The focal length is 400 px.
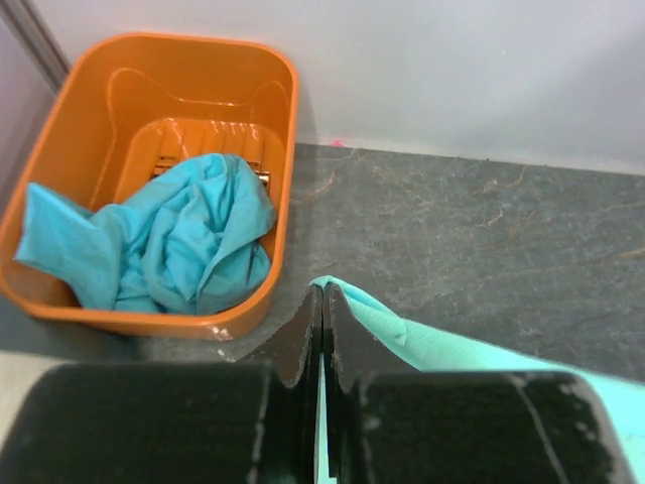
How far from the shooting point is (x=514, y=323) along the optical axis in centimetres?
56.3

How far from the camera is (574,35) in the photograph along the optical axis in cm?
49.2

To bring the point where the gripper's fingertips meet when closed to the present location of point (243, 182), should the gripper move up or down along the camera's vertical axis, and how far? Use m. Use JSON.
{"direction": "up", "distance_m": 0.104}

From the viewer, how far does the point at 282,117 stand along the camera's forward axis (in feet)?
1.94

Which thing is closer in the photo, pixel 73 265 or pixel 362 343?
pixel 362 343

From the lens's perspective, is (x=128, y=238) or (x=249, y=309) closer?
(x=249, y=309)

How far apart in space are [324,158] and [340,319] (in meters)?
0.58

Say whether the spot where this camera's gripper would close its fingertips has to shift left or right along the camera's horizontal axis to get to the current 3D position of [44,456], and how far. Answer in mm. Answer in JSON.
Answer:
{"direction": "left", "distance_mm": 20}

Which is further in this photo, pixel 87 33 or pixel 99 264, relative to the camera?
pixel 87 33

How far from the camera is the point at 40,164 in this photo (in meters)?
0.42

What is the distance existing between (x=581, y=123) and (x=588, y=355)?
0.36m

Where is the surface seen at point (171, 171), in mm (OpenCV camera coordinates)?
(-216, -99, 543)

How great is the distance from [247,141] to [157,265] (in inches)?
10.34

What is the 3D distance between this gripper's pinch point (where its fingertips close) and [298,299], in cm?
40.8

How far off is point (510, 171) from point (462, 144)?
9.8 centimetres

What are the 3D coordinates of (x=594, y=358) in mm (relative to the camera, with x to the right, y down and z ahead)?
(375, 161, 550)

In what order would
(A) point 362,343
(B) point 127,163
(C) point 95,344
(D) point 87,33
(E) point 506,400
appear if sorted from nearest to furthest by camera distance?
(E) point 506,400 → (A) point 362,343 → (C) point 95,344 → (D) point 87,33 → (B) point 127,163

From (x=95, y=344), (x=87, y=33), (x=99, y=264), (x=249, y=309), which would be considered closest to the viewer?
(x=249, y=309)

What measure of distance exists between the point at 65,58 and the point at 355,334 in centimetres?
64.7

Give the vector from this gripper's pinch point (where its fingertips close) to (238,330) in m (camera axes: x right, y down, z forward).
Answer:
(-0.102, 0.081, 0.305)

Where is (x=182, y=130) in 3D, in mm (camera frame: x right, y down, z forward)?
(-233, -181, 630)

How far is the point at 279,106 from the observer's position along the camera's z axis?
57.6 cm

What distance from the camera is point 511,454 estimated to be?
0.096ft

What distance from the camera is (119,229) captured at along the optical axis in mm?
458

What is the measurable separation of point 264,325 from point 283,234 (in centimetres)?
17.6

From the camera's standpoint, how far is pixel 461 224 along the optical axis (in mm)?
626

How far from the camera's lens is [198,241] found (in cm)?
48.3
